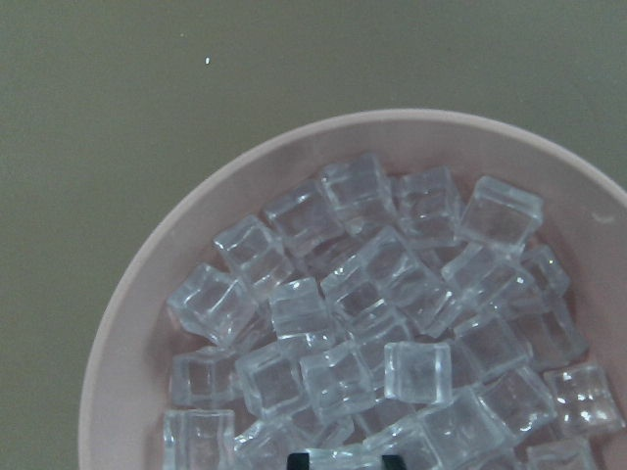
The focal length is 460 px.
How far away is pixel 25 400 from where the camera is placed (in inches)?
9.19

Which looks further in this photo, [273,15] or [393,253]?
[273,15]

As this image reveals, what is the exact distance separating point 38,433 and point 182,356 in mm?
115

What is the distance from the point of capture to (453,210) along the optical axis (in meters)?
0.171

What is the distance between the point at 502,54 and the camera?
0.242 metres

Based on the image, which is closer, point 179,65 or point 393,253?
point 393,253

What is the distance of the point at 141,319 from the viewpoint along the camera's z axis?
0.507ft

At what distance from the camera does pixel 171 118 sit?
0.241 metres

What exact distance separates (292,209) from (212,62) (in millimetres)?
113

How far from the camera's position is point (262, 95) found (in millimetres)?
242

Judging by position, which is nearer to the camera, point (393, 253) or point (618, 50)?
point (393, 253)

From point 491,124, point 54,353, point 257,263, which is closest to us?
point 491,124

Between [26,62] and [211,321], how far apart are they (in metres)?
0.185

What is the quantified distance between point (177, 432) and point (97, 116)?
0.548 feet

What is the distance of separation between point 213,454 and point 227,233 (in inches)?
3.28

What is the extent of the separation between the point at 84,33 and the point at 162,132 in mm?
69

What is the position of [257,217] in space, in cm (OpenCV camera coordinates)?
(-2.2, -0.8, 17.7)

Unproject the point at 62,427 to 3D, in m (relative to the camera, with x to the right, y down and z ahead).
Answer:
(-0.129, 0.097, 0.233)

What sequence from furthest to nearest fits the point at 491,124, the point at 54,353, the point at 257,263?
the point at 54,353, the point at 257,263, the point at 491,124

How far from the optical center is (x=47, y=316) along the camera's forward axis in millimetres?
236

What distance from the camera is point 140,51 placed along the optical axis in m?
0.243

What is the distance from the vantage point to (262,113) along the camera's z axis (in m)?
0.241

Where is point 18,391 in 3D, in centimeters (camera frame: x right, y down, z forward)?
(-15.2, 7.9, 23.4)
